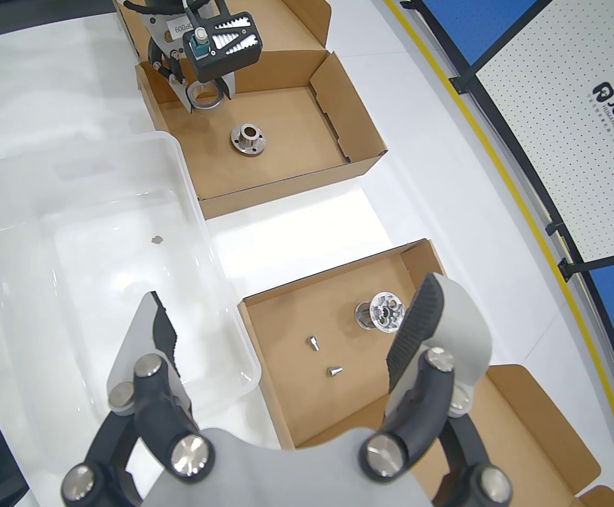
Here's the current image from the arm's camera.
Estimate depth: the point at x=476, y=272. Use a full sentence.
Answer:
In this image, the depth of the point at x=476, y=272 is roughly 1.419 metres.
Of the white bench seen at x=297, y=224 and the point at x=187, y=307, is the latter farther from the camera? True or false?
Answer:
False.
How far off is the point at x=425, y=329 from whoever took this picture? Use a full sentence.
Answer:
The camera sees the point at x=425, y=329 at a depth of 0.086 metres.
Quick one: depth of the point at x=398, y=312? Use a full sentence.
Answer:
Measured from the camera, the point at x=398, y=312 is 0.375 metres away.
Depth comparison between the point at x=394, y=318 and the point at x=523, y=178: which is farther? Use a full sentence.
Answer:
Comparing the point at x=394, y=318 with the point at x=523, y=178, the object at greater depth is the point at x=523, y=178.
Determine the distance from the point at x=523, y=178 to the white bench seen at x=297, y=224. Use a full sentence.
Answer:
A string stretched from the point at x=523, y=178 to the white bench seen at x=297, y=224 would measure 2.099 metres.
